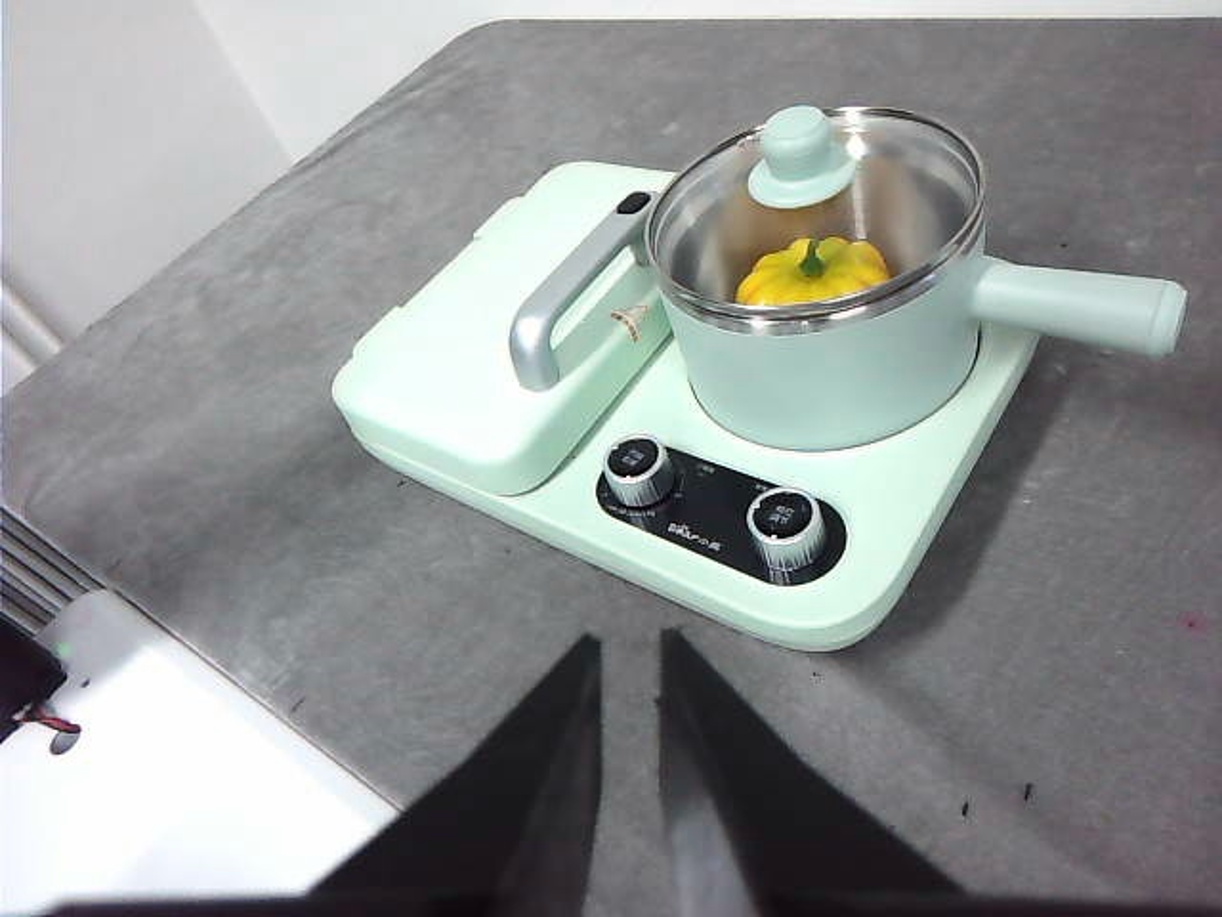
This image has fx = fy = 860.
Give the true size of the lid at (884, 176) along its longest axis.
156 mm.

